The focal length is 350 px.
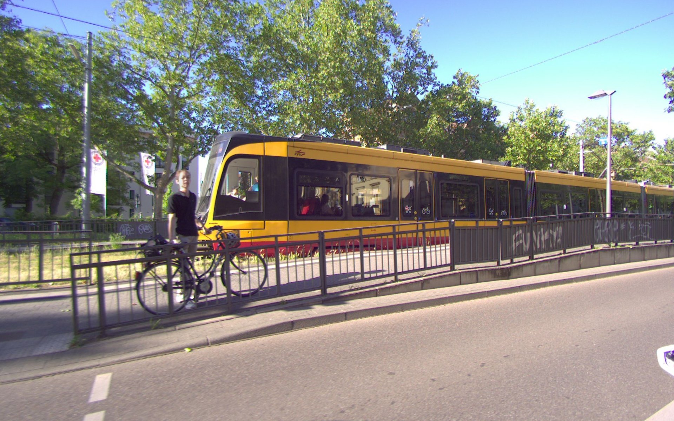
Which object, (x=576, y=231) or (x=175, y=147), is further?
(x=175, y=147)

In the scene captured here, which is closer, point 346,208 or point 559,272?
point 559,272

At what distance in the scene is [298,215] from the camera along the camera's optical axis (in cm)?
914

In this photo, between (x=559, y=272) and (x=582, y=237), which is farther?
(x=582, y=237)

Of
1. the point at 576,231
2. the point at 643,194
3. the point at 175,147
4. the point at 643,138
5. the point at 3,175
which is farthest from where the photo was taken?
the point at 643,138

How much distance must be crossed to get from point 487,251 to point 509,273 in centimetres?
72

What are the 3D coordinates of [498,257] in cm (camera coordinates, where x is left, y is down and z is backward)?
(-346, 94, -753)

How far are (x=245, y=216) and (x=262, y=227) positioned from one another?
481 millimetres

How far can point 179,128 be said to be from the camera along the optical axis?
24089 mm

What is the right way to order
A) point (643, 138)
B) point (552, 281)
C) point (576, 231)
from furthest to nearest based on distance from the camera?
point (643, 138) → point (576, 231) → point (552, 281)

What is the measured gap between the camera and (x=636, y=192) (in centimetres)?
2008

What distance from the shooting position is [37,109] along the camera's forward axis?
72.8ft

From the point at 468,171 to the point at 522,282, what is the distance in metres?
6.46

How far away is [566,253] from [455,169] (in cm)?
459

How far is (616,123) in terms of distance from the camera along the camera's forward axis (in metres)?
51.4

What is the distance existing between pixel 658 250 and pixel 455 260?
9828mm

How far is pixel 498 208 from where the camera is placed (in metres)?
13.4

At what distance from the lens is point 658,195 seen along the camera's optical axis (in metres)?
21.5

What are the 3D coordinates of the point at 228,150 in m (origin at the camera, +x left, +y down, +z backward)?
(2.71, -1.46, -8.37)

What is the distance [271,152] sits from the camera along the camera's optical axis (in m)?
8.78

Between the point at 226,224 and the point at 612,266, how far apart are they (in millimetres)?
9846

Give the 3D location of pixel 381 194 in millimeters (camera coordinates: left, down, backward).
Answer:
(-1265, -538, -10539)

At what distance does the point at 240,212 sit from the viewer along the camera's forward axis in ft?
27.6
